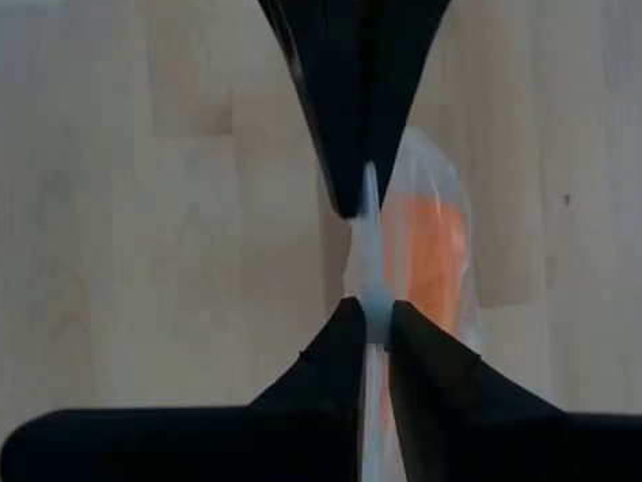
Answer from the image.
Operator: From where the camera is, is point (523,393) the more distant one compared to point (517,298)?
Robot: no
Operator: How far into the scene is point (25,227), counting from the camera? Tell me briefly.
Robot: Maybe 24 centimeters.
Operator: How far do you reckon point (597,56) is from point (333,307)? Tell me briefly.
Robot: Just about 21 centimeters.
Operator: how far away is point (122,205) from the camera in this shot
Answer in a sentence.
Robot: It's 24 centimeters away.
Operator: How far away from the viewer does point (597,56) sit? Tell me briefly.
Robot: Around 25 centimeters.
